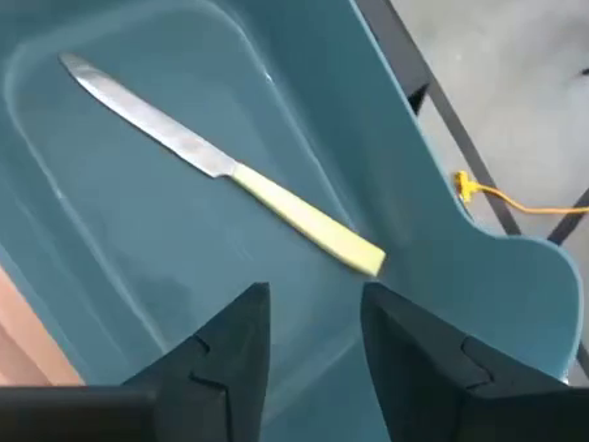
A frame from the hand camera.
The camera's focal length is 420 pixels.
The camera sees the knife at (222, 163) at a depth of 0.25 m.
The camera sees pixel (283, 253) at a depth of 0.26 m.
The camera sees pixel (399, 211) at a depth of 0.26 m.
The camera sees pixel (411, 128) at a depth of 0.23 m.
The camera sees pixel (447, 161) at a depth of 1.57 m.
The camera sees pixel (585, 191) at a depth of 1.93 m.
